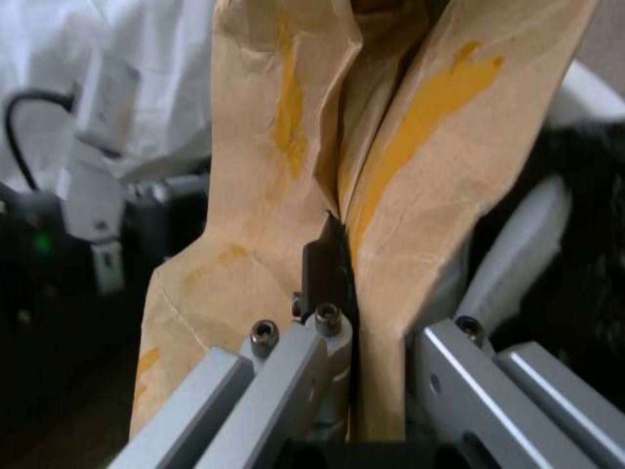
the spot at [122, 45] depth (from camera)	30.5 cm.
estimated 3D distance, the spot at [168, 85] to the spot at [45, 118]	11.4 cm.
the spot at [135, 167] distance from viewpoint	33.9 cm.
